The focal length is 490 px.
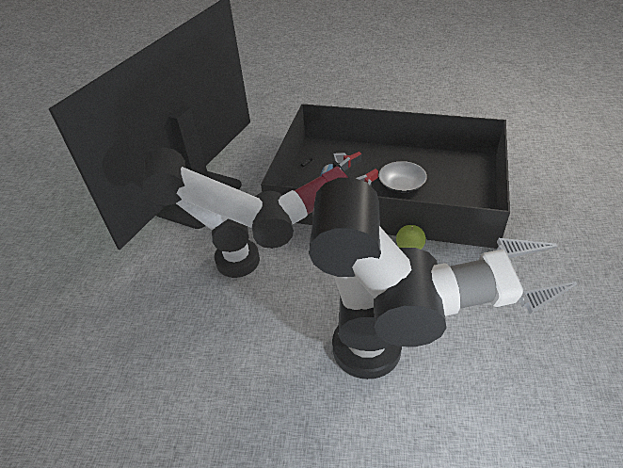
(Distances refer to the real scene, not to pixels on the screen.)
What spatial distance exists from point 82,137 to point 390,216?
70.1 centimetres

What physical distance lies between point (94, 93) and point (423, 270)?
726mm

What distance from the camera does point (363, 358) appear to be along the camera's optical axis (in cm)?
96.1

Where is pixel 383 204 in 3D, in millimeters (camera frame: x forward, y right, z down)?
(1189, 175, -70)

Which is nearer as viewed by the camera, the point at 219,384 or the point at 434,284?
the point at 434,284

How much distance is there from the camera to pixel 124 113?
1.068 meters

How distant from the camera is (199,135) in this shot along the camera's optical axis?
1.325m

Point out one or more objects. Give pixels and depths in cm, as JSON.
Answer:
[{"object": "monitor", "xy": [156, 111], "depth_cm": 115.4}, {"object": "bowl", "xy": [403, 176], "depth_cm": 141.1}]

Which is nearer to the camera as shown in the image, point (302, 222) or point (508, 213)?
point (508, 213)

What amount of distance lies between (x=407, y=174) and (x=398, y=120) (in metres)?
0.179

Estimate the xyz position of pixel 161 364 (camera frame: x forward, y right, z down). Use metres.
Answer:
(1.021, -0.312, 0.273)

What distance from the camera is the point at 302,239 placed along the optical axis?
4.138 feet

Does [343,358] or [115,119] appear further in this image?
[115,119]

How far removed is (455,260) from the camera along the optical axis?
3.863ft

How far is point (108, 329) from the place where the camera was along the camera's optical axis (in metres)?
1.096

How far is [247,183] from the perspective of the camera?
4.741 feet

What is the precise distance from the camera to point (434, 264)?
78.2 cm

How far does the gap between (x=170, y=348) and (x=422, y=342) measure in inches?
21.98
